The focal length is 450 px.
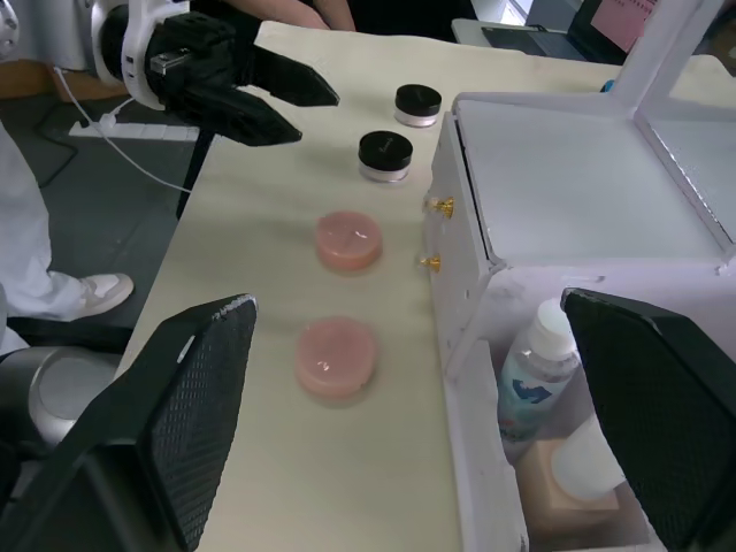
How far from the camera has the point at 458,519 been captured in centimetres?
24.8

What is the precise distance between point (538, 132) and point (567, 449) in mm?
199

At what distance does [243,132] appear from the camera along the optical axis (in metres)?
0.259

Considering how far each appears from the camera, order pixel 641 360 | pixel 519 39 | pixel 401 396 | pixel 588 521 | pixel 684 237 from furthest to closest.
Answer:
pixel 519 39, pixel 401 396, pixel 684 237, pixel 588 521, pixel 641 360

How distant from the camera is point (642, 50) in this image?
0.943ft

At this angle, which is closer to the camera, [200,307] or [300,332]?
[200,307]

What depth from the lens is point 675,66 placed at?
0.928 feet

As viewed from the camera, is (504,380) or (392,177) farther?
(392,177)

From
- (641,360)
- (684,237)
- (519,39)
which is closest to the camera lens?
(641,360)

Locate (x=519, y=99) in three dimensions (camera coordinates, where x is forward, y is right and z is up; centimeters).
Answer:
(31.5, 10.7, 12.0)

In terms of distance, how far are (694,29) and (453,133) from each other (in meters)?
0.149

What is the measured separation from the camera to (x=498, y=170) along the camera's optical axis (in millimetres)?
262

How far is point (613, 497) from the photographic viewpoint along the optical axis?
17.9cm

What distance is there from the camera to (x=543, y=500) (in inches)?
7.86

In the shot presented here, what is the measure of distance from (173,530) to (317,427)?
219 mm

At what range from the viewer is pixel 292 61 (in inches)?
12.06

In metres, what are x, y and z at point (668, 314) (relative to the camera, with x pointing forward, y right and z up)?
(0.077, 0.052, -0.008)

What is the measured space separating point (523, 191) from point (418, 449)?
0.163 metres

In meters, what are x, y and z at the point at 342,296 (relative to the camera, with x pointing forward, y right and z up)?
(0.338, -0.019, -0.019)

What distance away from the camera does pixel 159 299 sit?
1.035 ft

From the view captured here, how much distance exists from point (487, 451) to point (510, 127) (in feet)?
0.661

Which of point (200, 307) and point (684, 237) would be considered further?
point (684, 237)

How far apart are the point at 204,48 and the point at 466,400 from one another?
10.03 inches
